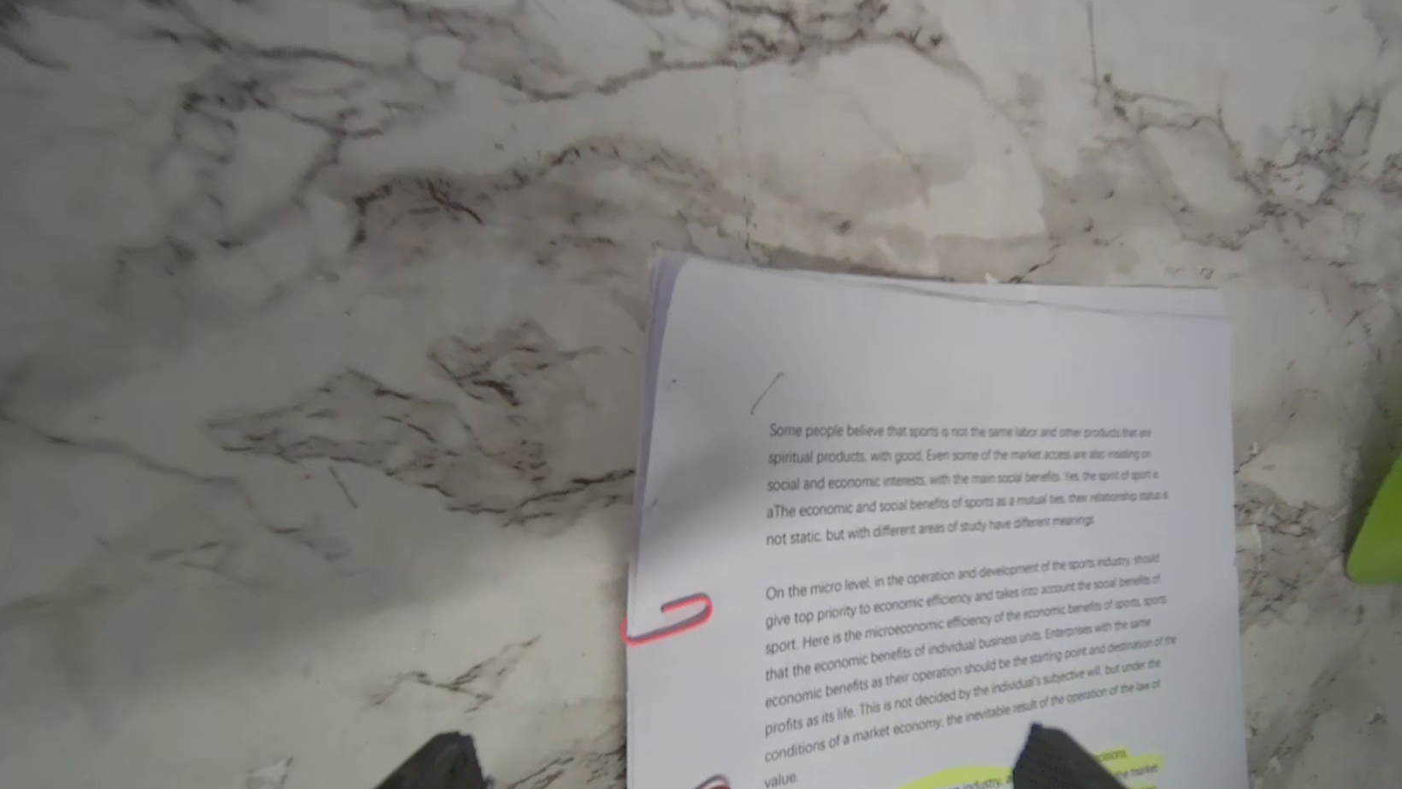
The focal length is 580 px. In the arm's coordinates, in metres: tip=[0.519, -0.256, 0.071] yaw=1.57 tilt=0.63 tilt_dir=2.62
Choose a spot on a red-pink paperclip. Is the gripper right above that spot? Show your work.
Red-pink paperclip: pixel (696, 619)
Spot straight below the gripper: (668, 666)
Error right in the picture ≈ 0.007 m
Error up in the picture ≈ 0.010 m
Picture right, in the arm's axes = (cos(yaw), sin(yaw)) = (cos(1.57), sin(1.57)) = (0.001, 1.000)
Picture up, in the arm's axes = (-sin(yaw), cos(yaw)) = (-1.000, 0.001)
Move = error right × picture right + error up × picture up = 0.007 × (0.001, 1.000) + 0.010 × (-1.000, 0.001) = (-0.010, 0.007) m
Goal = tip + move = (0.519, -0.256) + (-0.010, 0.007) = (0.509, -0.249) m
Length of the move = √((-0.010)² + 0.007²) = 0.012 m
Lined up (within 0.02 m)? 0.012 < 0.02, so yes
